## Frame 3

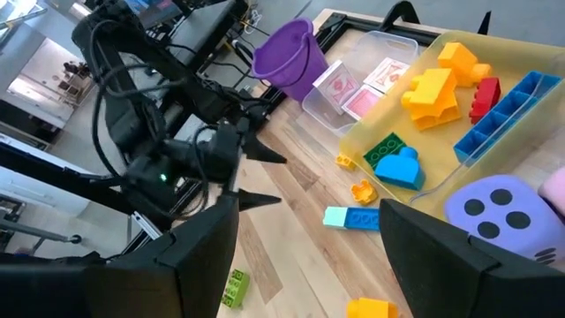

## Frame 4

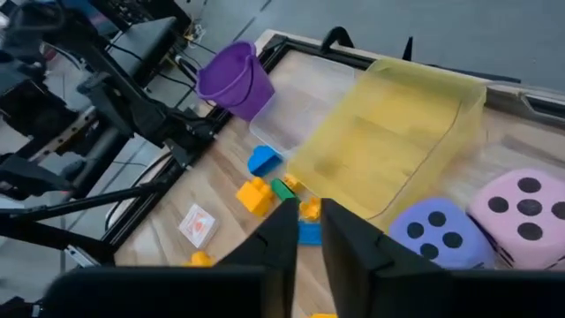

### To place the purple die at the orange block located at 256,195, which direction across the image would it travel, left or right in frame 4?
left

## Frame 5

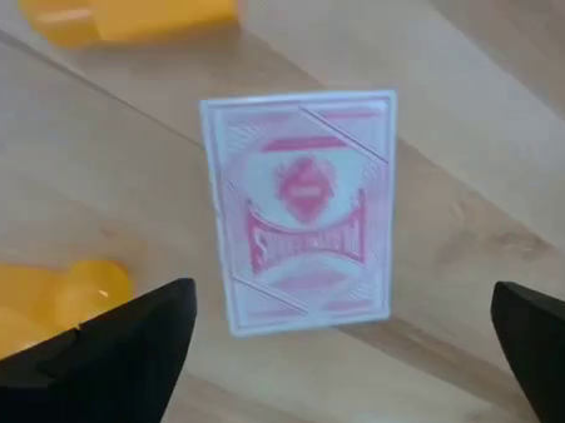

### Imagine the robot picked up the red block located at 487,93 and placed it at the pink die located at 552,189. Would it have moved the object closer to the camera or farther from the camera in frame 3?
closer

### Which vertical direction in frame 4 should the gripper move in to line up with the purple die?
down

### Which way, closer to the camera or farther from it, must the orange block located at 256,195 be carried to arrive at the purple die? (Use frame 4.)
closer

